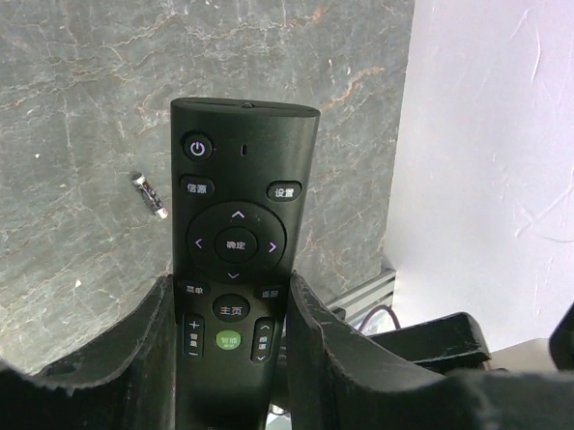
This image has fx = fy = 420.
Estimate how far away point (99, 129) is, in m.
0.297
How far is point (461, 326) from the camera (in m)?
0.180
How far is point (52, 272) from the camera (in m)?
0.292
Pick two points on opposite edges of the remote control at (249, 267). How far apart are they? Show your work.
True span ~ 3.8 cm
Edge pixels: (174, 264), (292, 269)
Span in the image = sqrt((292 - 174)**2 + (269 - 264)**2) = 118 px
